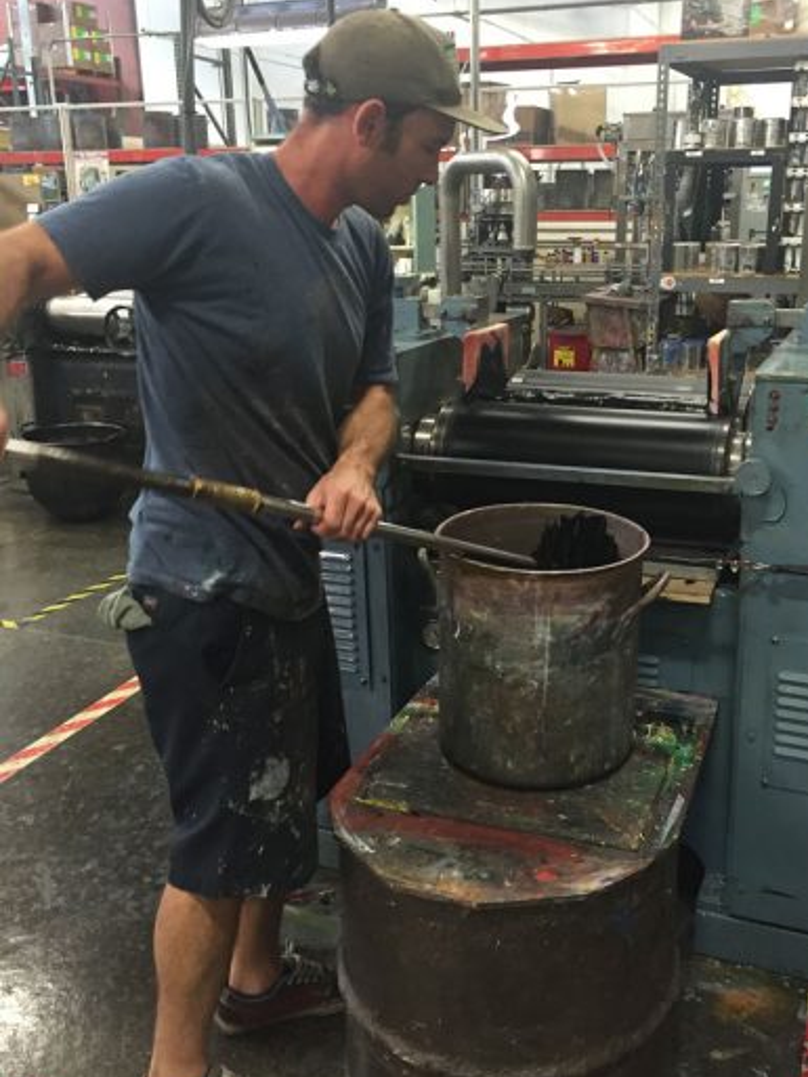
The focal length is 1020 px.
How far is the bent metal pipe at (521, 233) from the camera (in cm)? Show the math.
Endpoints: (457, 154), (457, 295)
True size: about 29.5 cm
Apparent size = 295 - 154 = 141 px
Distance = focal length * true size / apparent size = 1020 * 29.5 / 141 = 213.4 cm
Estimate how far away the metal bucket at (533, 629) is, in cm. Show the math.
Endpoints: (546, 503), (546, 790)
True size: about 37.3 cm
Apparent size = 790 - 503 = 287 px
Distance = focal length * true size / apparent size = 1020 * 37.3 / 287 = 132.6 cm
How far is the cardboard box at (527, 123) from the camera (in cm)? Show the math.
Endpoints: (506, 140), (553, 140)
True size: about 32.0 cm
Apparent size = 553 - 506 = 47 px
Distance = focal length * true size / apparent size = 1020 * 32.0 / 47 = 694.5 cm
